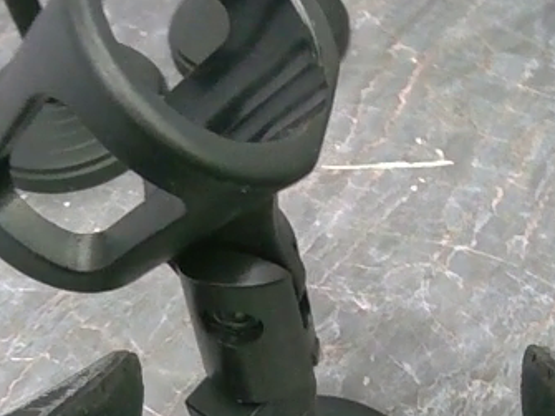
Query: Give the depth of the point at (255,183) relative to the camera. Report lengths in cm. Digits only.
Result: 10.4
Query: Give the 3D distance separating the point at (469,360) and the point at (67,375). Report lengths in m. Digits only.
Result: 0.181
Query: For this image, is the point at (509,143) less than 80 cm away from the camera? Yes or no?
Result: Yes.
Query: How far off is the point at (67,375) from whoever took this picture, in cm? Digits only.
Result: 32.5
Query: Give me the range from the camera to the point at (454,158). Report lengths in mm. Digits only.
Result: 386
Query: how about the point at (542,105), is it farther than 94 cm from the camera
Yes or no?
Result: No.
